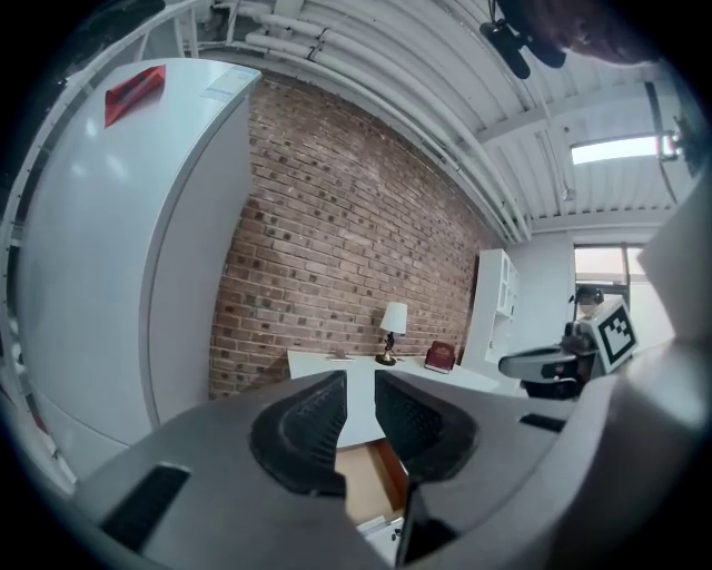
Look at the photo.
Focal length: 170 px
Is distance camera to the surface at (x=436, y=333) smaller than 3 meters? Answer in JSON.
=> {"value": true}
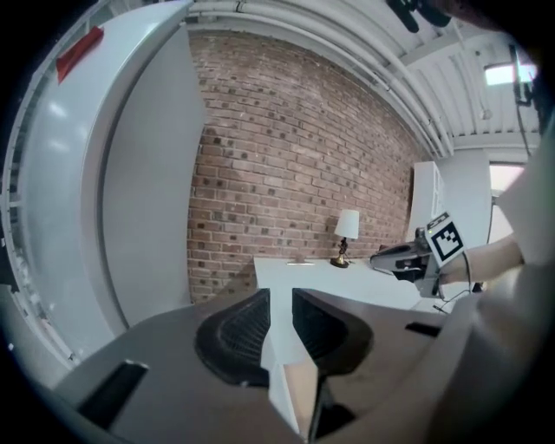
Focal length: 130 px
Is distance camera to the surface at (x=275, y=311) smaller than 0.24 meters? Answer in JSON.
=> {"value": false}
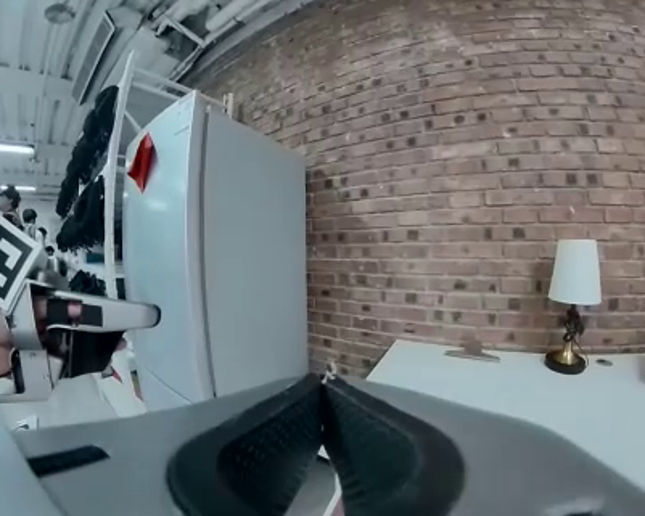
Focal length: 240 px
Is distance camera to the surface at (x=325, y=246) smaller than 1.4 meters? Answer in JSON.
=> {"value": true}
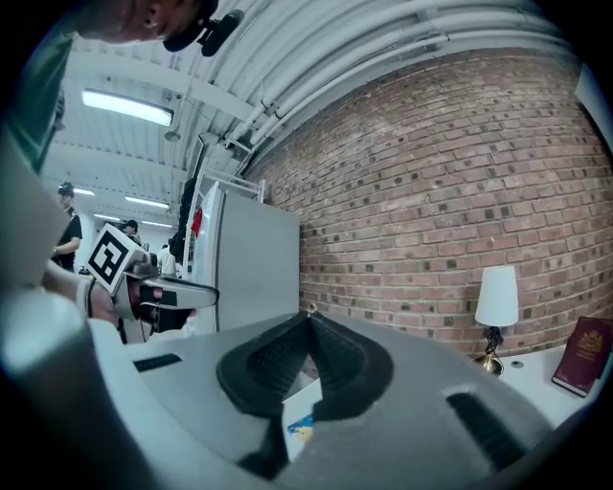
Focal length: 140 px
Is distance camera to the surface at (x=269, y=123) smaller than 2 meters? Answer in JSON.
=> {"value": true}
